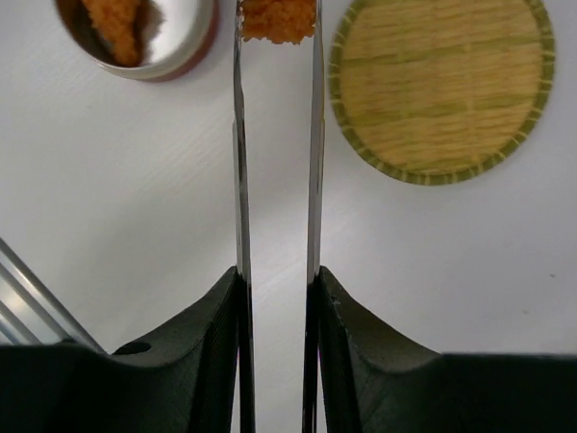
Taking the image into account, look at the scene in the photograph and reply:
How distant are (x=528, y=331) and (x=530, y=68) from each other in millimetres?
242

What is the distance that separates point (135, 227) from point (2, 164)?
137 millimetres

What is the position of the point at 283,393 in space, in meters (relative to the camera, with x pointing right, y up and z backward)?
(-0.005, -0.183, -0.387)

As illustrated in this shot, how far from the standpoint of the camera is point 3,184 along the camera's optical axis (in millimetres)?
354

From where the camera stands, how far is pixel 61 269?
37.0 cm

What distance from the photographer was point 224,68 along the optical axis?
325 millimetres

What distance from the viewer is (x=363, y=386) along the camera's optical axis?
50mm

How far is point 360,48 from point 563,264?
0.890 ft

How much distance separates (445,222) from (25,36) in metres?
0.407

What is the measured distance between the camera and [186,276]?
36.6 centimetres

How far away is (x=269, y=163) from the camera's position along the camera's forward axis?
33.7cm

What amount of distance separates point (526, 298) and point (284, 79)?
305mm

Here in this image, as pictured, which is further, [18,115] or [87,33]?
[18,115]

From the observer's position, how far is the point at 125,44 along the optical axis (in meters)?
0.300

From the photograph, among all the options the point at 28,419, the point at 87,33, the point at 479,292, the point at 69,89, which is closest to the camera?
the point at 28,419

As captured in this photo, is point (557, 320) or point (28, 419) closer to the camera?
point (28, 419)

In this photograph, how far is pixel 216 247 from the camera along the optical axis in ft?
1.176

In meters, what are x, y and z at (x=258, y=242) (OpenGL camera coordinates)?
(-0.028, -0.025, -0.353)

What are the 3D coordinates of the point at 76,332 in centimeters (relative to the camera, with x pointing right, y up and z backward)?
(-21.9, -12.0, -38.4)

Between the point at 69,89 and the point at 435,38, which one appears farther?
the point at 69,89

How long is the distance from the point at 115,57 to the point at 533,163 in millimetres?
366

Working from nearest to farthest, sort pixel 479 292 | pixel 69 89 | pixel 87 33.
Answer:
pixel 87 33, pixel 69 89, pixel 479 292

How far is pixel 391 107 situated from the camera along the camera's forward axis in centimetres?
31.7
